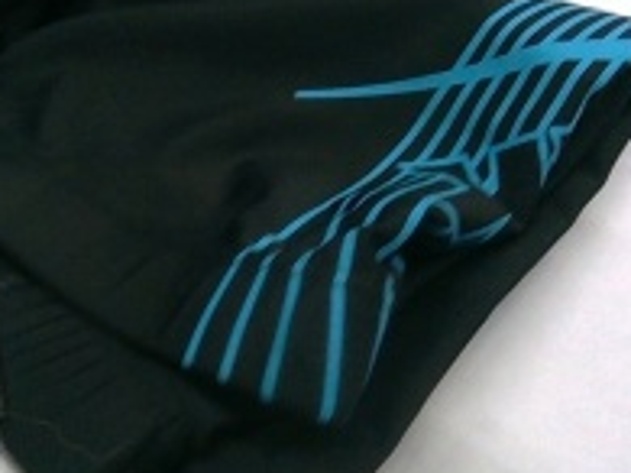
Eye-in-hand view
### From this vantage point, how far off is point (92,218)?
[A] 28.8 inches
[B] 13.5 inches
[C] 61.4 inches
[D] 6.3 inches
D

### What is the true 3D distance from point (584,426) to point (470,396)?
1.0 inches

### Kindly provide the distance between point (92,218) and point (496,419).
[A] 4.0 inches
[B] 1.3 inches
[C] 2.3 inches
A

